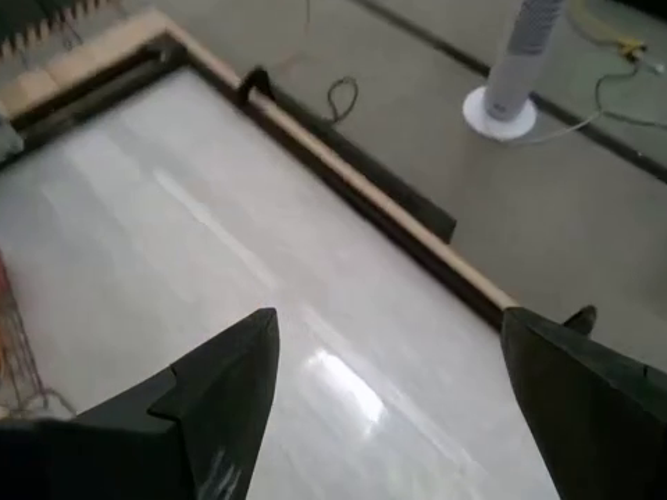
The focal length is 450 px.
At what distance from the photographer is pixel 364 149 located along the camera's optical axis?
1.884 meters

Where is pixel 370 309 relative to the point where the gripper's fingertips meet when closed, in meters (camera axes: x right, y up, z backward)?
(0.033, -0.056, -0.461)

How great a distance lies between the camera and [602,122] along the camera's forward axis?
1.901m

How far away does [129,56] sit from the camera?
81.8 cm

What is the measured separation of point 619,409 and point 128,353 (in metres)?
0.575

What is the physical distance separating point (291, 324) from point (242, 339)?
48.3cm

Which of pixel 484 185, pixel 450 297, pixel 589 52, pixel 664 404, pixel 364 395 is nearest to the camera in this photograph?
pixel 664 404

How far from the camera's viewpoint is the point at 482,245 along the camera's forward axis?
1.631 meters

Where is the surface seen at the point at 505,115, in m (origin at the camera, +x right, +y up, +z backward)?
(0.722, 0.564, -1.859)

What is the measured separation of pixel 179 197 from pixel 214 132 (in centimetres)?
13.2

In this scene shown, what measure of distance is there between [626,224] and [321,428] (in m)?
1.635

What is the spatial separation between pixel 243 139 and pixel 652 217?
1.662 meters

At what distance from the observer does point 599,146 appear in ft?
6.034

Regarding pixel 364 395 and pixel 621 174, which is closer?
pixel 364 395

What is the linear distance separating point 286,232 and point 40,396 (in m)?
0.353

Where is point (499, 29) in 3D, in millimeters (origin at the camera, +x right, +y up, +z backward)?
(849, 1126, -2255)

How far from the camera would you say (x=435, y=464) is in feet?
1.578

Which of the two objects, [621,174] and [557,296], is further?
[621,174]

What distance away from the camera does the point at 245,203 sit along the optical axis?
65.3cm

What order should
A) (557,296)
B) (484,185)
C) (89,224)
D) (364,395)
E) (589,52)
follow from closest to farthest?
(364,395), (89,224), (557,296), (484,185), (589,52)

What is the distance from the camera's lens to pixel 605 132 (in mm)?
1875

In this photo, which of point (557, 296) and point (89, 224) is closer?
point (89, 224)

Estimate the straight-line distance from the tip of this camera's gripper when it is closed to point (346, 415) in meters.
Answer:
0.434

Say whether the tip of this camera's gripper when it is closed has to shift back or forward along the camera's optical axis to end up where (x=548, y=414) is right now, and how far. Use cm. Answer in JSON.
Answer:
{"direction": "back", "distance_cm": 2.5}

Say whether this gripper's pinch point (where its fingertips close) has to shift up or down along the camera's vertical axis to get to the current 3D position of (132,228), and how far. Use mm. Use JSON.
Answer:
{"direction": "up", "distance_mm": 49}

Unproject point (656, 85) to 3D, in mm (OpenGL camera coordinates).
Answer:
(1491, 760, -2003)

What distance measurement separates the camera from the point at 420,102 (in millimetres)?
2007
